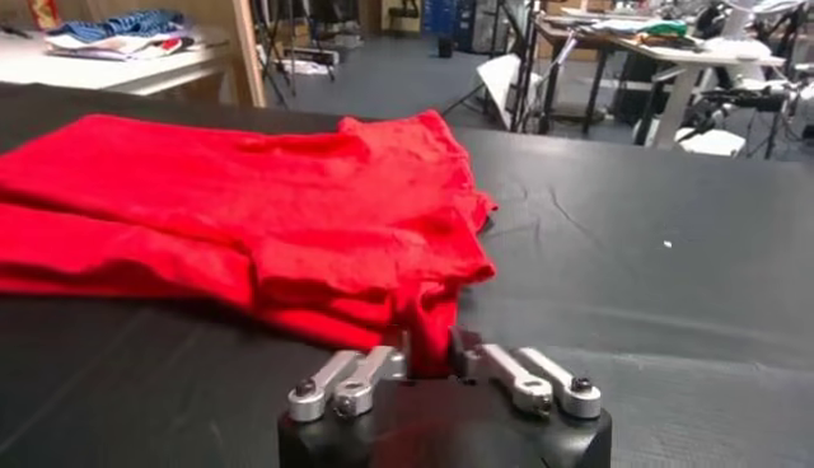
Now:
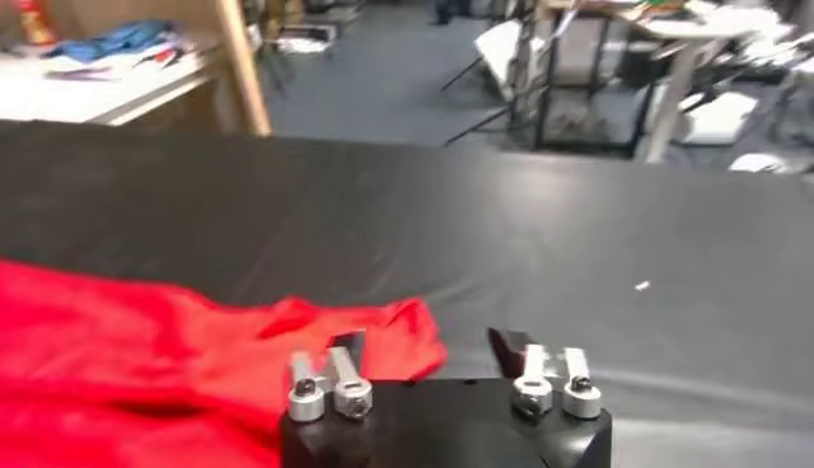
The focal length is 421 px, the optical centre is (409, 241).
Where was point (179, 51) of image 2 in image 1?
[187, 40]
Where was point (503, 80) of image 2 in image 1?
[502, 106]
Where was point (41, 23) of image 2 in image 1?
[50, 10]
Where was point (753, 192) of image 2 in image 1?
[768, 176]
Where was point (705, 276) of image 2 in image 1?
[728, 239]
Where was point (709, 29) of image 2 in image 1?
[706, 55]
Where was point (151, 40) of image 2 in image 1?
[161, 26]
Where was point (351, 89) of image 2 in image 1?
[352, 109]
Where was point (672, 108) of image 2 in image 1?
[669, 133]
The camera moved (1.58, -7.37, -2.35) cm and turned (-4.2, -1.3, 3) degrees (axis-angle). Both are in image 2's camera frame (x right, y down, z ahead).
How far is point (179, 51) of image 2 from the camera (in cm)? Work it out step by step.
In image 1: (187, 40)
Lens distortion: small
With the camera's turn undone = (187, 40) rotated by (4.2, 1.3, -3) degrees = (180, 16)
Disparity in y = 16 - 51 = -35 px
Pixels from centre = 16 - 241 = -225 px
Depth = (focal length * move down - pixels from centre * move ahead) / disparity = (421 * (-7.37) - (-225) * (-2.35)) / (-35) = (-3102.77 - 528.75) / (-35) = -3631.52 / (-35) = 103.8 cm
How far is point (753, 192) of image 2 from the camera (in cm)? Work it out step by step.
In image 1: (768, 176)
Lens distortion: small
With the camera's turn undone = (768, 176) rotated by (4.2, 1.3, -3) degrees = (786, 123)
Disparity in y = 123 - 192 = -69 px
Pixels from centre = 123 - 241 = -118 px
Depth = (focal length * move down - pixels from centre * move ahead) / disparity = (421 * (-7.37) - (-118) * (-2.35)) / (-69) = (-3102.77 - 277.3) / (-69) = -3380.07 / (-69) = 49.0 cm
